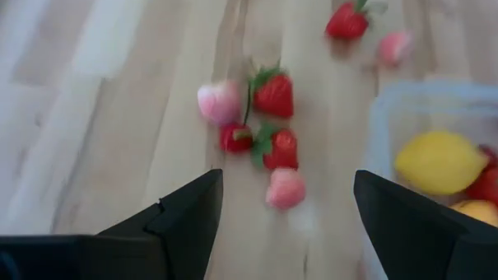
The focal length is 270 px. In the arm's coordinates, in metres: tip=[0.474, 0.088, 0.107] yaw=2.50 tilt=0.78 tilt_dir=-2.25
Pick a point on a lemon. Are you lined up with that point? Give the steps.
Lemon: pixel (440, 161)
Where the gripper would land if lowered vertically: (276, 210)
Error right in the picture ≈ 0.106 m
Error up in the picture ≈ 0.027 m
Picture right, in the arm's axes = (cos(yaw), sin(yaw)) = (cos(2.50), sin(2.50)) = (-0.801, 0.598)
Picture up, in the arm's axes = (-sin(yaw), cos(yaw)) = (-0.598, -0.801)
Move = error right × picture right + error up × picture up = 0.106 × (-0.801, 0.598) + 0.027 × (-0.598, -0.801) = (-0.101, 0.042) m
Goal = tip + move = (0.474, 0.088) + (-0.101, 0.042) = (0.373, 0.130) m
Distance to move = √((-0.101)² + 0.042²) = 0.109 m
Lined up (within 0.02 m)? 0.109 ≥ 0.02, so no
